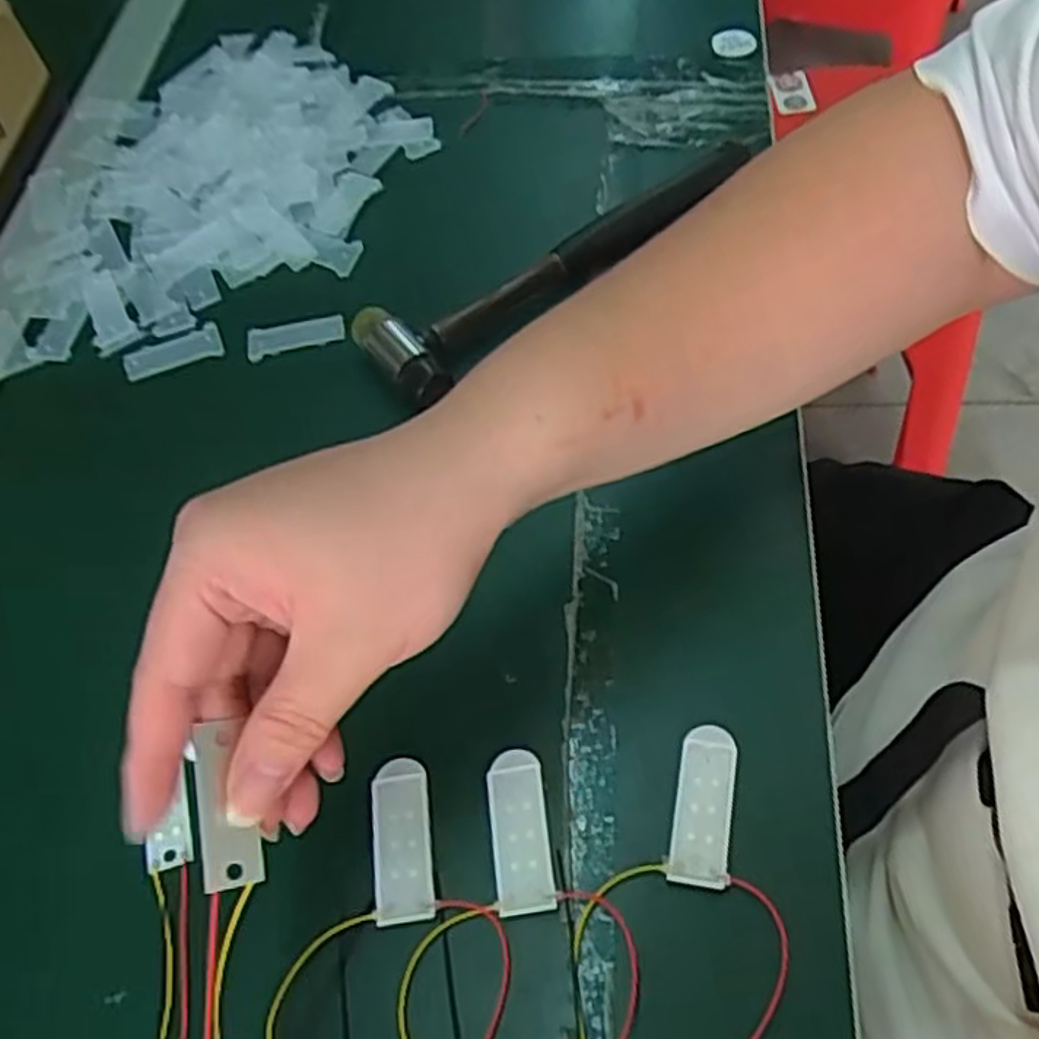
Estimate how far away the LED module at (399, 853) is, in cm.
32.7
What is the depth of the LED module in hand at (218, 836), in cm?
25.8
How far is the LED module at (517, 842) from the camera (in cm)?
32.8
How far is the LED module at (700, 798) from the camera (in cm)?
32.9
